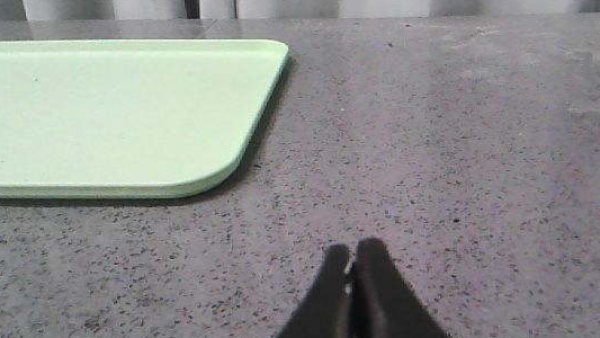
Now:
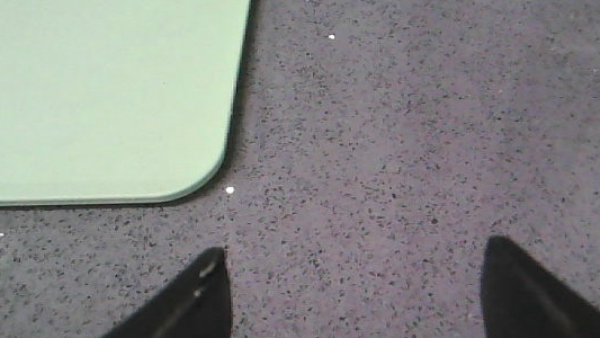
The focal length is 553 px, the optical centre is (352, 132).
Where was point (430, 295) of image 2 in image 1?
[454, 277]
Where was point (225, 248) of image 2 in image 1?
[227, 236]
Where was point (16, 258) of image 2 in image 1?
[2, 240]
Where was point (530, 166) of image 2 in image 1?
[558, 183]
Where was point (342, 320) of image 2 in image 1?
hidden
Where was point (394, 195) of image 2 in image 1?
[412, 201]
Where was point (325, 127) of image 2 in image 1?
[342, 156]
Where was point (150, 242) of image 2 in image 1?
[147, 231]
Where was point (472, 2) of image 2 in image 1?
[487, 83]
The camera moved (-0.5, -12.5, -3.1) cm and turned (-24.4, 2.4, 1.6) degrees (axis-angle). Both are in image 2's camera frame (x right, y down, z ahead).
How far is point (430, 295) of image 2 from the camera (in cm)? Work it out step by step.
Same point in image 1: (454, 277)
Lens distortion: small
Corrected for the turn = (454, 277) rotated by (24.4, -2.4, -1.6) degrees = (429, 35)
Parallax in y = 35 - 295 = -260 px
Pixels from centre = 35 - 132 = -97 px
Depth = (focal length * move down - pixels from centre * move ahead) / parallax = (553 * (-12.5) - (-97) * (-3.1)) / (-260) = (-6912.5 - 300.7) / (-260) = -7213.2 / (-260) = 27.7 cm
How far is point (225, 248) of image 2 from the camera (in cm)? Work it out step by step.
Same point in image 1: (227, 236)
Lens distortion: small
Corrected for the turn = (227, 236) rotated by (24.4, -2.4, -1.6) degrees = (200, 0)
Parallax in y = 0 - 248 = -248 px
Pixels from centre = 0 - 132 = -132 px
Depth = (focal length * move down - pixels from centre * move ahead) / parallax = (553 * (-12.5) - (-132) * (-3.1)) / (-248) = (-6912.5 - 409.2) / (-248) = -7321.7 / (-248) = 29.5 cm
